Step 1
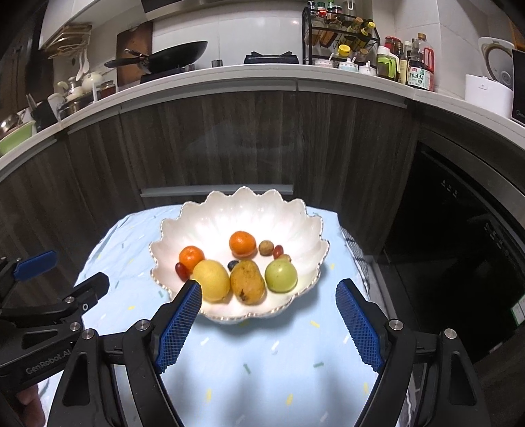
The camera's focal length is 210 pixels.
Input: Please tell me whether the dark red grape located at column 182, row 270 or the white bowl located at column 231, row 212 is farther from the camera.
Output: white bowl
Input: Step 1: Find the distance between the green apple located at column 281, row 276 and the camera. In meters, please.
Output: 0.287
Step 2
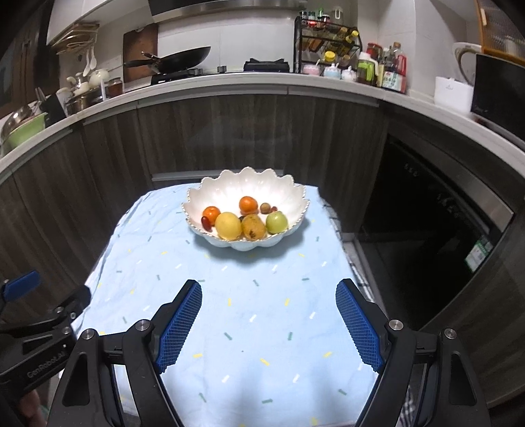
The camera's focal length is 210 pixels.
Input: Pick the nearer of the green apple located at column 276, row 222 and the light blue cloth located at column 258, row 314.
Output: light blue cloth
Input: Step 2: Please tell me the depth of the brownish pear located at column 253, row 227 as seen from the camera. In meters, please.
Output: 0.428
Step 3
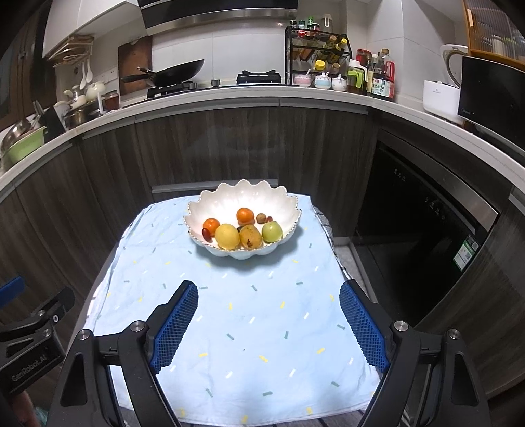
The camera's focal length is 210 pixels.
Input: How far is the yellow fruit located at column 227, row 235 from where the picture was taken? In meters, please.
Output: 0.455
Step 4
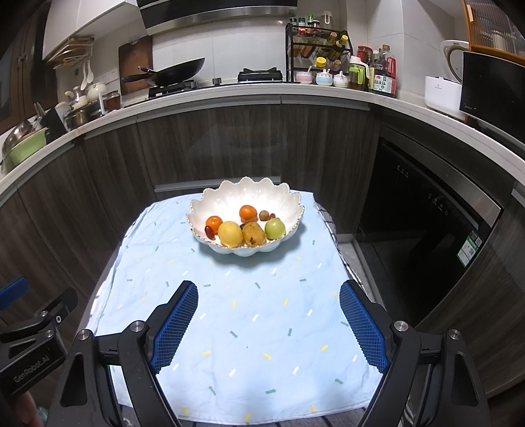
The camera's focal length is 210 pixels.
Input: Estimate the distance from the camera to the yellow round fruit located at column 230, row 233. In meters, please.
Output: 0.456
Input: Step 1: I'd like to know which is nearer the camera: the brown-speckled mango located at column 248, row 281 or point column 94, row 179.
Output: brown-speckled mango located at column 248, row 281
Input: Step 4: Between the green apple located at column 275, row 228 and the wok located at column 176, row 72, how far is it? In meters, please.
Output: 0.886
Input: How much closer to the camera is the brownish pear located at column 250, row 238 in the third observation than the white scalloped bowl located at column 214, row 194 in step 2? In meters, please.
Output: 0.090
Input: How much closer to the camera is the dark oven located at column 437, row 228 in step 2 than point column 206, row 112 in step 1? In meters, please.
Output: 0.122
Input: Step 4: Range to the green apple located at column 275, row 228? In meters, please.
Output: 0.476
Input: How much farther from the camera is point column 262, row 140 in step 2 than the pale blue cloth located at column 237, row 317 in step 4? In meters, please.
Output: 0.431
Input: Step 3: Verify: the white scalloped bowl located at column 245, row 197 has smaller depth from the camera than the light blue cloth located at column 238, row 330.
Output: no
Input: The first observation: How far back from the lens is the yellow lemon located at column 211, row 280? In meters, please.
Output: 0.273
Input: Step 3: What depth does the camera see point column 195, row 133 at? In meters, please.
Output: 0.762
